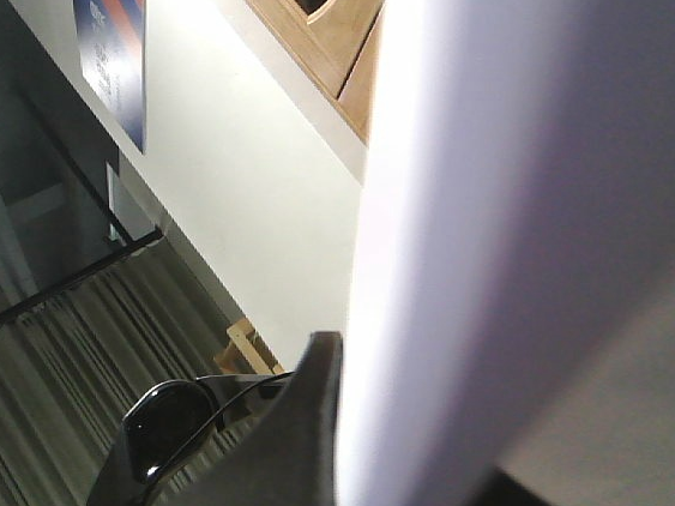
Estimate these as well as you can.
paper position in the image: [530, 197]
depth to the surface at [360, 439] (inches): 3.4
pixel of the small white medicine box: Small white medicine box not visible.
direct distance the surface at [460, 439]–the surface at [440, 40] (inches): 2.1
